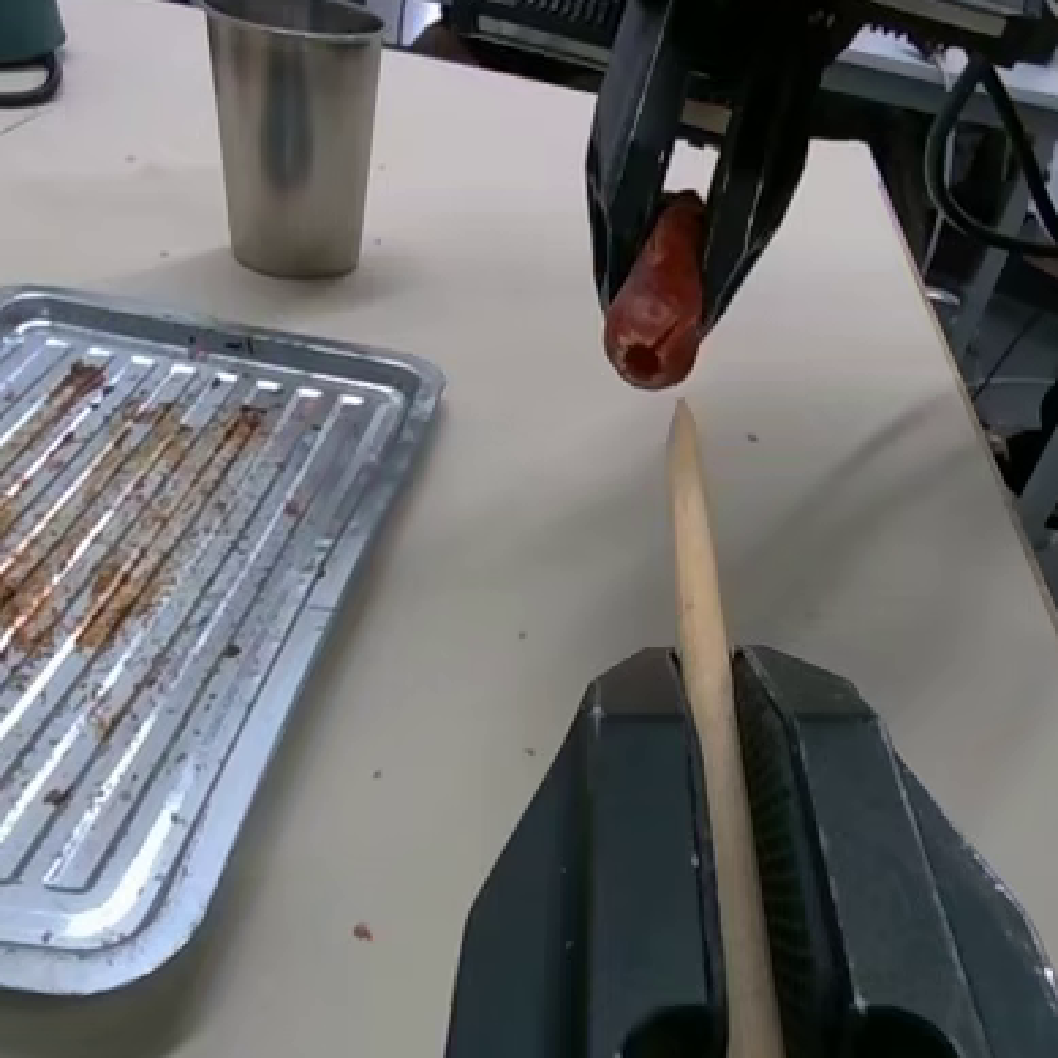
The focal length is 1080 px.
Prompt: In the camera image, is the tray at [61, 553] up or down from the sausage?
(a) down
(b) up
Response: a

Prompt: Select farther or closer: relative to the camera, which way must the tray at [61, 553] move to reach the sausage?
(a) farther
(b) closer
Response: b

Prompt: To bring the tray at [61, 553] to the sausage, should the robot move it toward the left or the right side of the image?
(a) right
(b) left
Response: a

Prompt: Is the sausage narrow enough to fit between fingers that open to 3 centimeters?
(a) Yes
(b) No
Response: a

